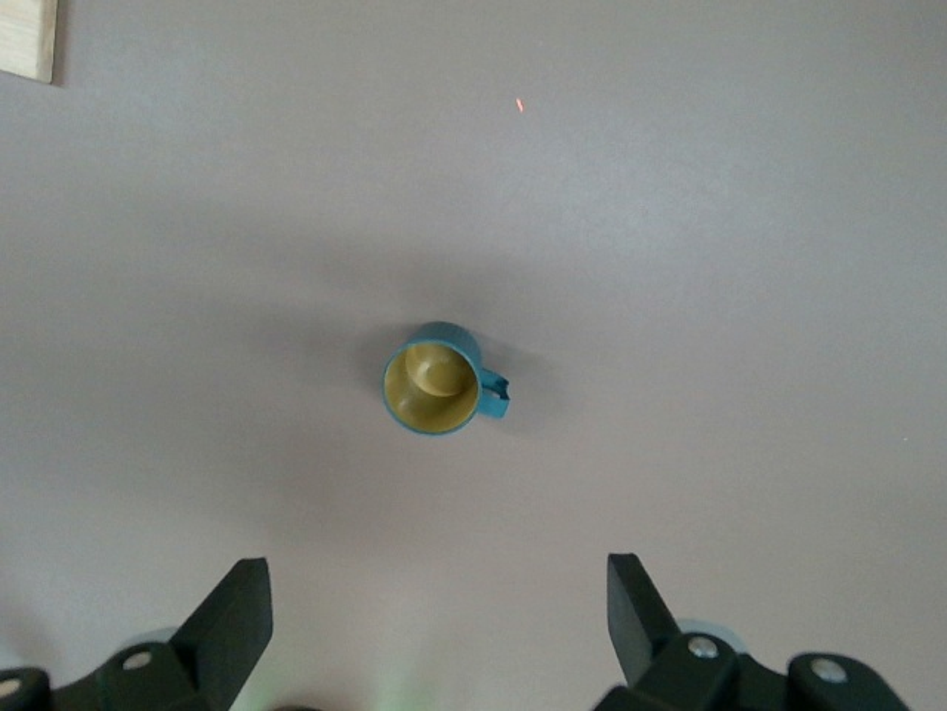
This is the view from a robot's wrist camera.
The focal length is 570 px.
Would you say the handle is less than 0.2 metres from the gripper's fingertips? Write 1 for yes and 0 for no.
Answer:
0
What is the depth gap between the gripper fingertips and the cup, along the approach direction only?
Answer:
0.390 metres or so.
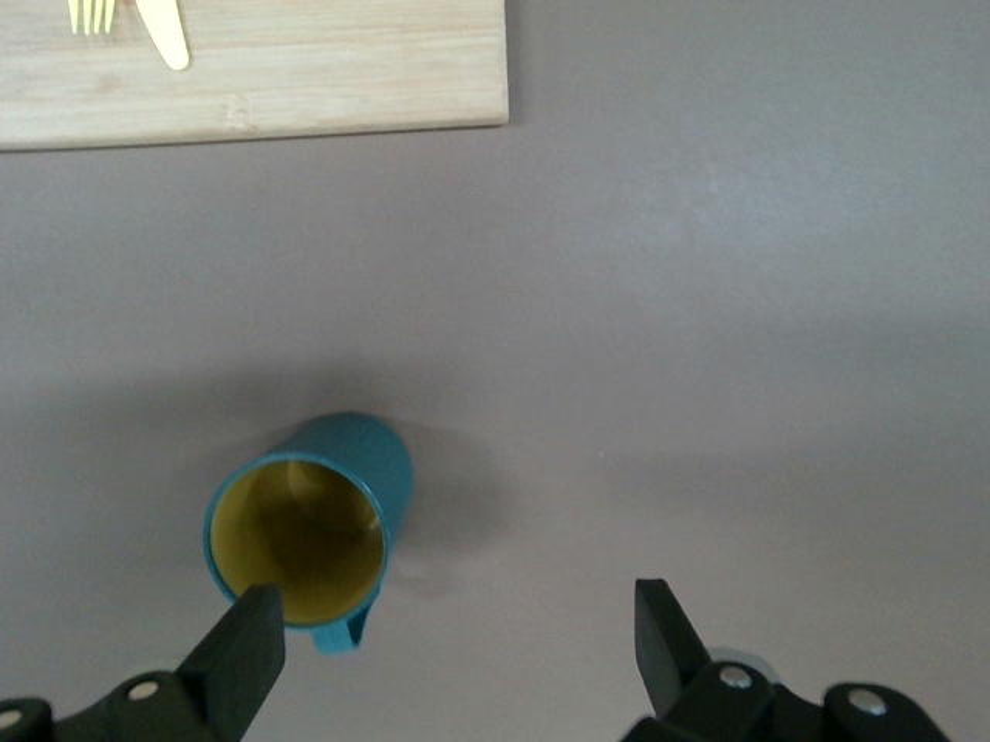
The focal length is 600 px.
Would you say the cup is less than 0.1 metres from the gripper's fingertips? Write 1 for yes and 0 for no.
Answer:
0
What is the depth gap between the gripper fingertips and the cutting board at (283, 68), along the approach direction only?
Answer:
0.162 metres or so.
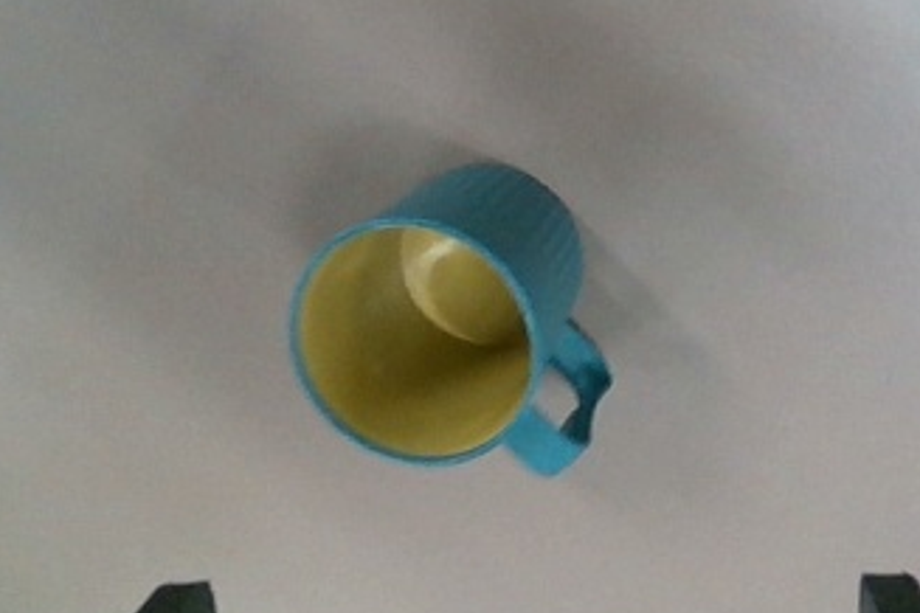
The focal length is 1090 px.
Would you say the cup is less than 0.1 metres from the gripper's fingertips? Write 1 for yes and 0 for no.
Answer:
0
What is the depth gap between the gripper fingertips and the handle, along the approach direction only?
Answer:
0.184 metres or so.
